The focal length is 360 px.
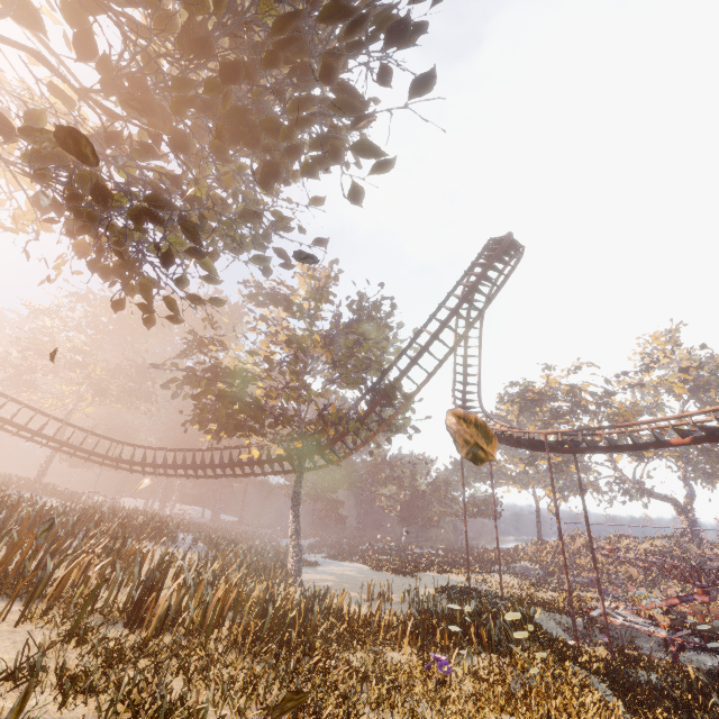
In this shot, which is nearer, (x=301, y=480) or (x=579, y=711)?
(x=579, y=711)

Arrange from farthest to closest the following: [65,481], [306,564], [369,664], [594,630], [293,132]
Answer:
[65,481], [306,564], [594,630], [369,664], [293,132]

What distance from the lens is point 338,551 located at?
45156 mm

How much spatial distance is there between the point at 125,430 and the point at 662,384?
75268 millimetres

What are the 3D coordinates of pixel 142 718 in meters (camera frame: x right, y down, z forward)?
(-2.48, 4.10, 4.11)

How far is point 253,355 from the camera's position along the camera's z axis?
20.9m

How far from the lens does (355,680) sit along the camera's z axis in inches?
322

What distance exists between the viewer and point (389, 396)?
65.1 feet

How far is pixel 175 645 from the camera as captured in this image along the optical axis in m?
6.66

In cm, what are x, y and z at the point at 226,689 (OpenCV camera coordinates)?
(-184, 456, 497)

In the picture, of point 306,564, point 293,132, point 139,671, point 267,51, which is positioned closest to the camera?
point 267,51

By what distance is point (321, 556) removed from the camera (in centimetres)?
3875

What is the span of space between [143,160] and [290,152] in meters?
2.13

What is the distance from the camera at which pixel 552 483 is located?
17703 millimetres

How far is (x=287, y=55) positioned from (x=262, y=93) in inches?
31.5

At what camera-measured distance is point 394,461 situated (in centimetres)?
7388

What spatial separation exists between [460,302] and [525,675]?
15.3m

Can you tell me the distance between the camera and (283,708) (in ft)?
8.56

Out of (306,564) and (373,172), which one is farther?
(306,564)

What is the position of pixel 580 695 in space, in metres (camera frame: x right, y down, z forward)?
(4.96, 7.55, 8.07)

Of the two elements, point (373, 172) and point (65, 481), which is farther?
point (65, 481)

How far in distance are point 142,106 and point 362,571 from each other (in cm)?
3432

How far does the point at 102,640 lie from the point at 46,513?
11503 mm
